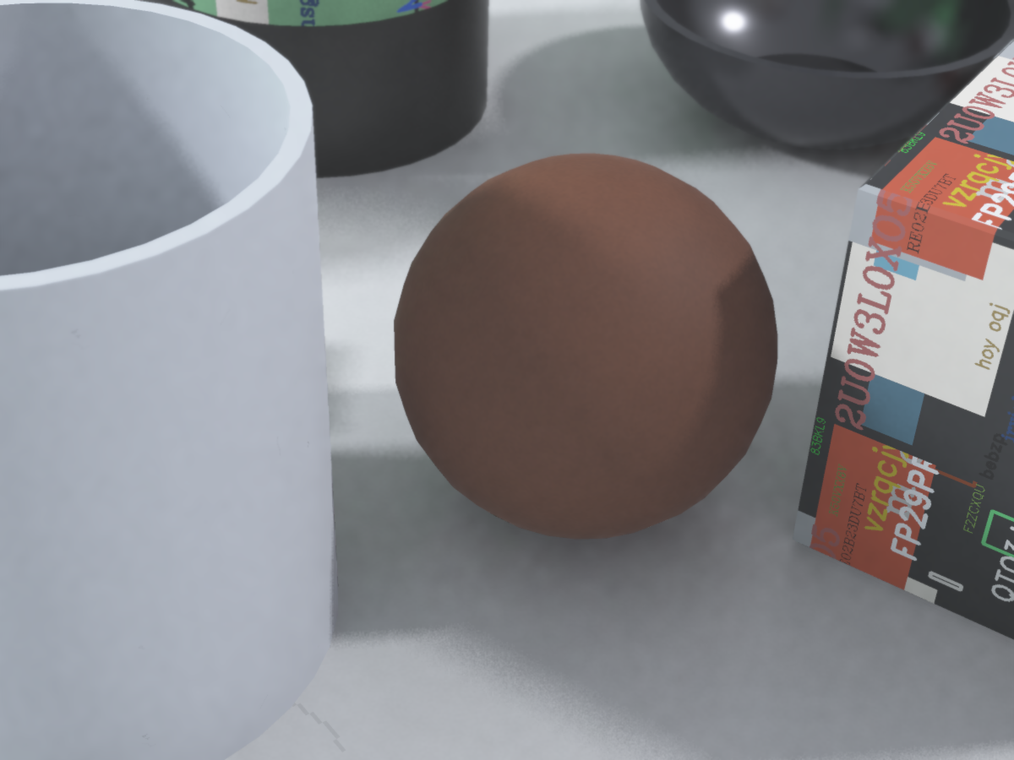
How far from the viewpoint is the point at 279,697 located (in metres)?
0.246

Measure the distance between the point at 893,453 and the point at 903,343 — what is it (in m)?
0.022

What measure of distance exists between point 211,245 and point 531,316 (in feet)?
0.213

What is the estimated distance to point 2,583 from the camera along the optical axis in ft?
0.673

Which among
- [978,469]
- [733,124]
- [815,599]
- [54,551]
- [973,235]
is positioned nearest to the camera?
[54,551]

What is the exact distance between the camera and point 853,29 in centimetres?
43.7

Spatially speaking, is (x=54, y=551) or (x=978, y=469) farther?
(x=978, y=469)

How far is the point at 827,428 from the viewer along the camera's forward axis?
266 millimetres

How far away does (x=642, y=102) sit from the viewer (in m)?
0.419

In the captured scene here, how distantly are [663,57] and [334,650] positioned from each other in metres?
0.195

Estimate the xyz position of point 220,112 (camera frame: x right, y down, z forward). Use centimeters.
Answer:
(-4.5, -4.1, 24.3)

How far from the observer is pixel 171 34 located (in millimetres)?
239

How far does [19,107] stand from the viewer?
250mm

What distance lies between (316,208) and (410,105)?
164 mm

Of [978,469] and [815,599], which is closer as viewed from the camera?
[978,469]

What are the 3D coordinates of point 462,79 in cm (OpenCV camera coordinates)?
(-1.1, -7.5, 39.0)

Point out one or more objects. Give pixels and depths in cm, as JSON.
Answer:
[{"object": "ball", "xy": [585, 346], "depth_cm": 24.0}]

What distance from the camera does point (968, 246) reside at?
23.3cm
